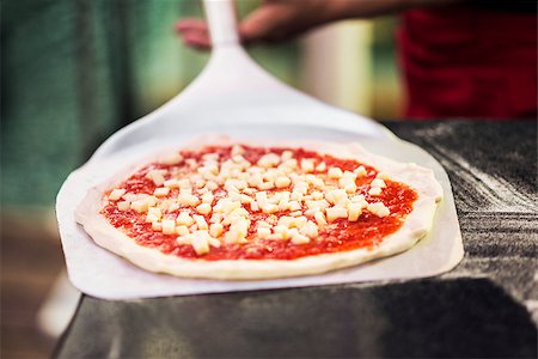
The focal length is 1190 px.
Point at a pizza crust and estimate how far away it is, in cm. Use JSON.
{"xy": [273, 266], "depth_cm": 93.6}
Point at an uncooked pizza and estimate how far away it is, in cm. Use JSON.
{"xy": [260, 208], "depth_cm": 104.6}
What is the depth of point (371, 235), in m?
0.992
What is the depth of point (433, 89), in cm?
156.3
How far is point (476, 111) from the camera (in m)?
1.525
